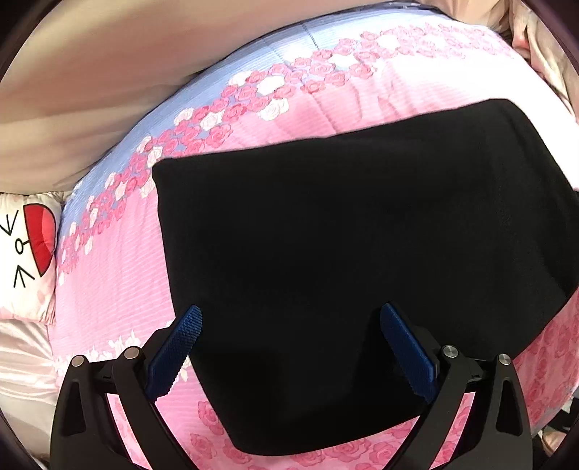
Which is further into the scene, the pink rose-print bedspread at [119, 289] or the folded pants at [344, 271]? As for the pink rose-print bedspread at [119, 289] and the folded pants at [344, 271], the farther away is the pink rose-print bedspread.
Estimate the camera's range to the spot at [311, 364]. The photo places the spot at [311, 364] at a depth of 11.4 centimeters.
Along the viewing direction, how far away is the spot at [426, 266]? The spot at [426, 266] lies at roughly 11.7 centimeters from the camera.
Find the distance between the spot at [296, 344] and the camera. The estimated depth of the spot at [296, 344] from the camera is 11.9 centimeters.
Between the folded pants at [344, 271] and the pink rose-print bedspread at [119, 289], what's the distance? distance from the folded pants at [344, 271] to the pink rose-print bedspread at [119, 289] is roughly 27.4 centimeters
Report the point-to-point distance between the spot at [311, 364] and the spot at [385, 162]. Between the spot at [311, 364] and the spot at [385, 162], the distance is 13.6 centimeters.
